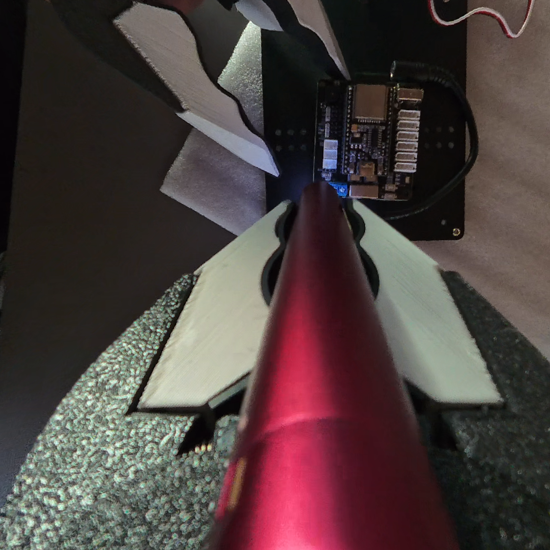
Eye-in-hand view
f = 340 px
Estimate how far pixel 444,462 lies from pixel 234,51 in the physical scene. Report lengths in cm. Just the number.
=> 24.7
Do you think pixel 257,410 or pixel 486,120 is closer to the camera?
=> pixel 257,410
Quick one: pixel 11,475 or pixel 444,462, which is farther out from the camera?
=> pixel 11,475
